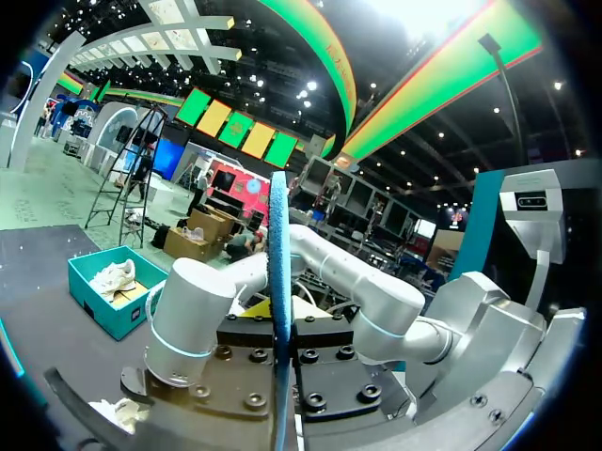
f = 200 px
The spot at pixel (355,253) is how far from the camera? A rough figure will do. 2.4m, roughly.
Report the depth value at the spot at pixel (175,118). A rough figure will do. It's 5.8m away.
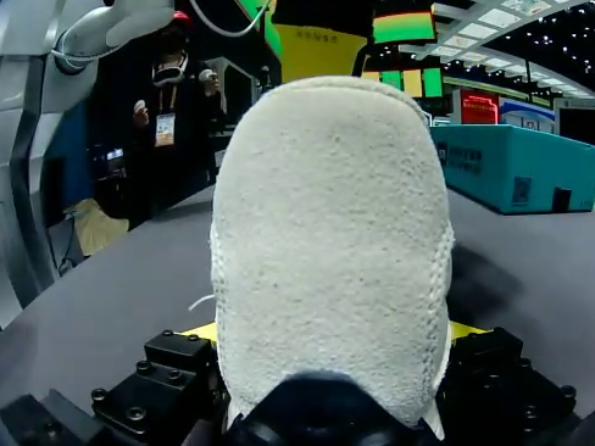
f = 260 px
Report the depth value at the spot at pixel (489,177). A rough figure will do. It's 0.3m away.
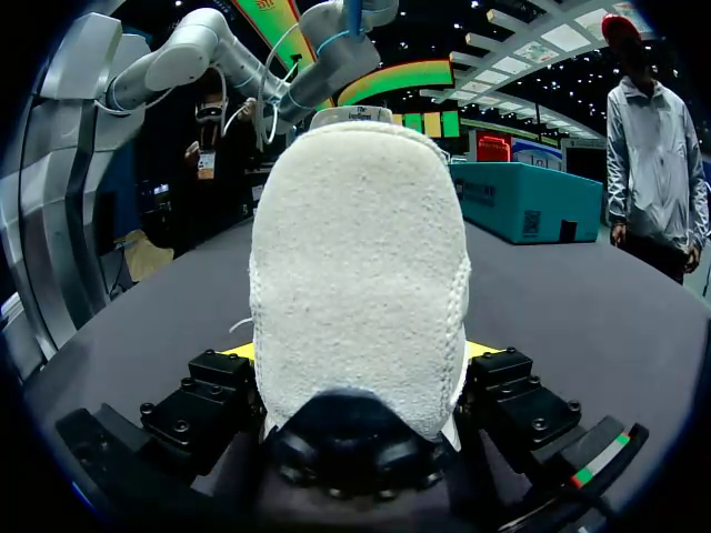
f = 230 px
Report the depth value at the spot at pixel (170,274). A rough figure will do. It's 0.3m away.
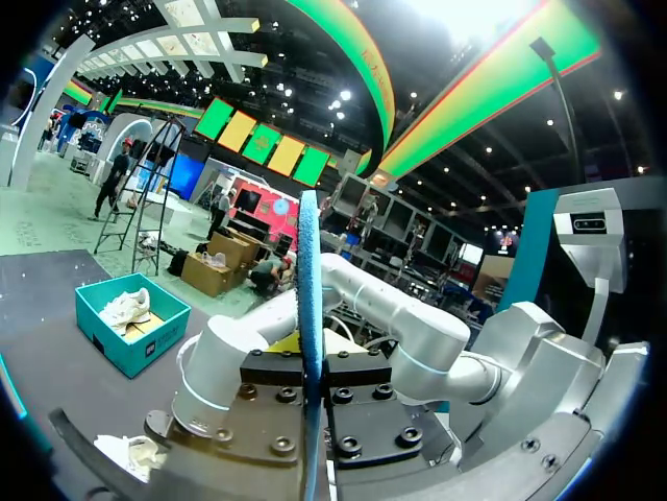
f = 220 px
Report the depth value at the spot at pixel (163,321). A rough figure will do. It's 0.7m away.
